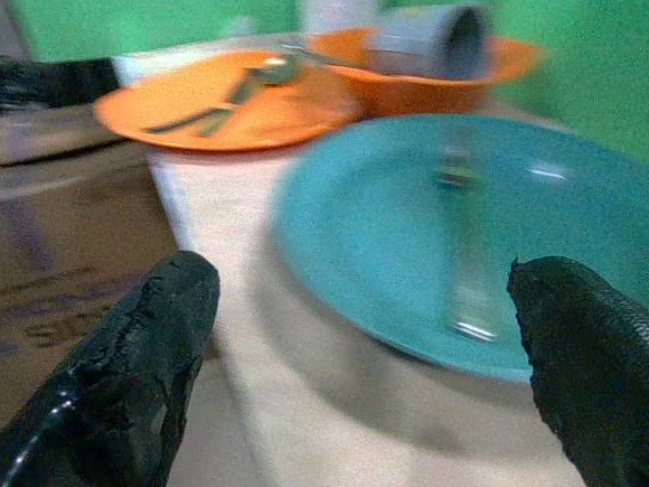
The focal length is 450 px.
Tell me the distance from the viewpoint to the point at x=432, y=73. I need it in m. A rough figure will do. Digits only. 0.33
Point to a teal plate, then give the depth in m. x=425, y=234, 0.24 m
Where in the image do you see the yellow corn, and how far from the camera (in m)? no yellow corn visible
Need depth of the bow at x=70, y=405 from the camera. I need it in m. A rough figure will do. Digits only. can't see any bow
